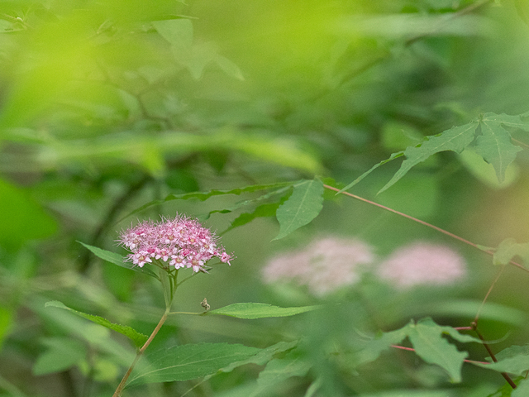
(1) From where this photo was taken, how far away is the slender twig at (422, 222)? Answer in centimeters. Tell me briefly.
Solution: 30.5 centimetres, roughly.
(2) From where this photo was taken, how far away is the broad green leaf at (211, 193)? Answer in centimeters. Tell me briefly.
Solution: 31.0 centimetres, roughly.
